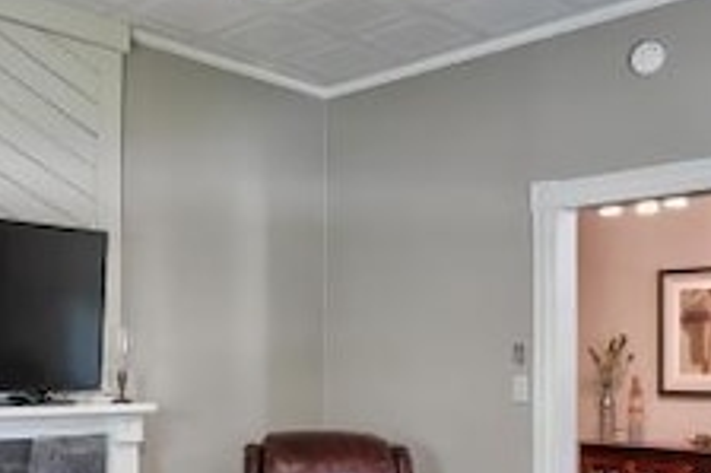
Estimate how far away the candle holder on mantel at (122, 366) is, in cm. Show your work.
Edge pixels: (124, 328), (122, 403)
Physical size ≈ 35.2 cm
Apparent size = sqrt((124 - 122)^2 + (403 - 328)^2) = 75 px
Focal length ≈ 960 px
Distance = focal length * physical size / apparent size = 960 * 35.2 / 75 = 450.6 cm
